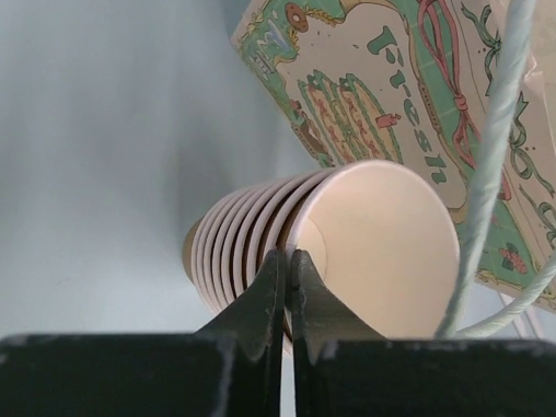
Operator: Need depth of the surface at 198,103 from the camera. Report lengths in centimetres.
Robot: 33.9 centimetres
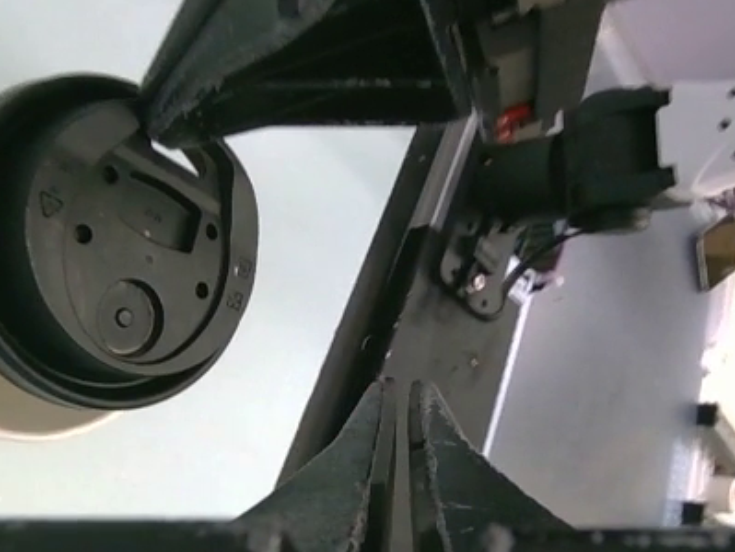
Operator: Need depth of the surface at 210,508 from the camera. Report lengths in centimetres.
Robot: 35.2 centimetres
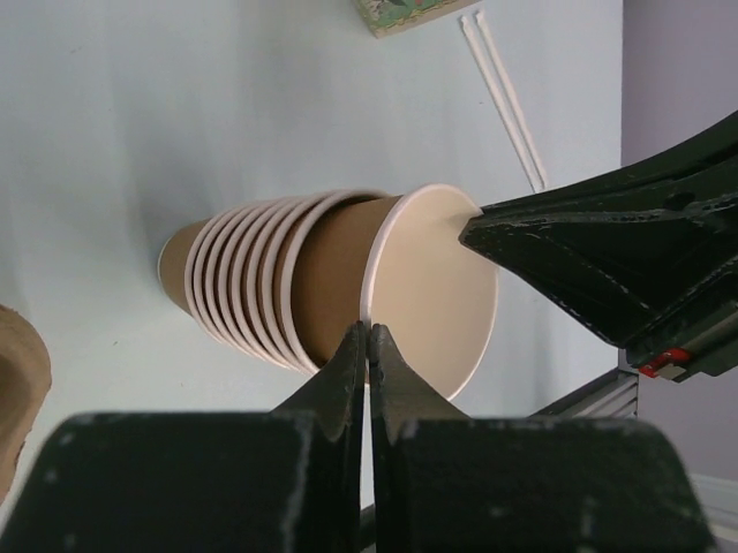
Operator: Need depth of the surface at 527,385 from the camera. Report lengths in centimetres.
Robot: 63.0 centimetres
